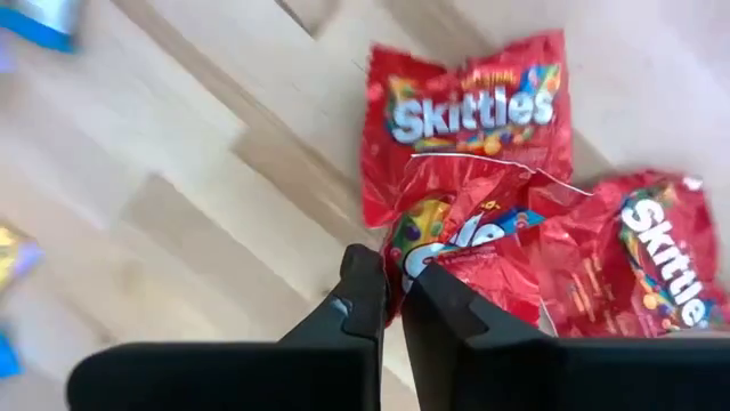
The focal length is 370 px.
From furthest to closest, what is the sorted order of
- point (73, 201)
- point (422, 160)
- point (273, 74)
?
1. point (73, 201)
2. point (273, 74)
3. point (422, 160)

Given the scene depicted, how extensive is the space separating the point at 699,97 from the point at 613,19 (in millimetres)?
44

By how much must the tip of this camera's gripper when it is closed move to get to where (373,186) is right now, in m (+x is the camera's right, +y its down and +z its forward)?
(-0.007, -0.024, 0.028)

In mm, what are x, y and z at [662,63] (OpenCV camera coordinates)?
(110, -51, 135)

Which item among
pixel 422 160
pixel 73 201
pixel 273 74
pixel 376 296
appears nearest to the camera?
pixel 376 296

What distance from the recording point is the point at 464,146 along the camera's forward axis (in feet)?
0.421

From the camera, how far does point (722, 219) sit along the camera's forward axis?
0.145 metres

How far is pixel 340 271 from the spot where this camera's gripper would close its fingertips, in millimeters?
57

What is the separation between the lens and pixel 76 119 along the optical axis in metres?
0.166

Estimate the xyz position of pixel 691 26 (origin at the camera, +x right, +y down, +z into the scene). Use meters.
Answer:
(0.117, -0.062, 0.131)

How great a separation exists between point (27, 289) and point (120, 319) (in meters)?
0.052

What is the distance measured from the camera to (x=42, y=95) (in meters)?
0.166

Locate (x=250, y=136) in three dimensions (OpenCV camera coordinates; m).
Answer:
(-0.048, -0.028, 0.159)

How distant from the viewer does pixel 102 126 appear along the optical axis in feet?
0.544

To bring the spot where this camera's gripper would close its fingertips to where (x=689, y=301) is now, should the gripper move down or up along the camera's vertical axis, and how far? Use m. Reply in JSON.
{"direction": "down", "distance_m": 0.019}

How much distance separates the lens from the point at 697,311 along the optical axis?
0.450ft

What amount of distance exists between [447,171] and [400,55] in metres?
0.046

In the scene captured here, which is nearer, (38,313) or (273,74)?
(273,74)

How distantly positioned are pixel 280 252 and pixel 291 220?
0.017 meters

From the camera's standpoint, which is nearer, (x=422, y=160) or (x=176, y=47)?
(x=422, y=160)

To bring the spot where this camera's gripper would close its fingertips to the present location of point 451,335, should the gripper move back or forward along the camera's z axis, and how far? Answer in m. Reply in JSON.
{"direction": "back", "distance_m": 0.047}

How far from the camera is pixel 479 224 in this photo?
0.127m

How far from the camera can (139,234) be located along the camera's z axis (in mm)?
176

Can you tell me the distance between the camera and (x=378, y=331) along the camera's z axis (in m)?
0.062

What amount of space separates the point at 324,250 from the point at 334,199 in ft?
0.080

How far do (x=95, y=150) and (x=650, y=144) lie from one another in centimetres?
23.5

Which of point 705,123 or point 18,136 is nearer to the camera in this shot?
point 705,123
